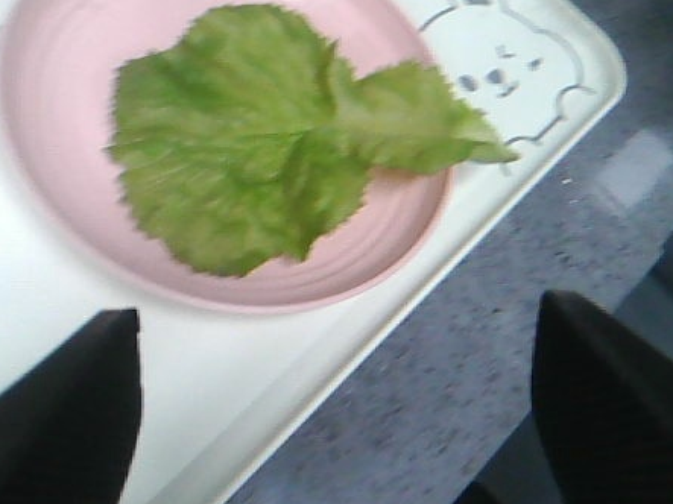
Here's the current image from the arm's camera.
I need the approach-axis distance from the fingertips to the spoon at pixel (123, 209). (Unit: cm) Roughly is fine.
I can't answer that: there isn't a spoon in the photo.
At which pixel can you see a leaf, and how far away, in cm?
(246, 132), 32cm
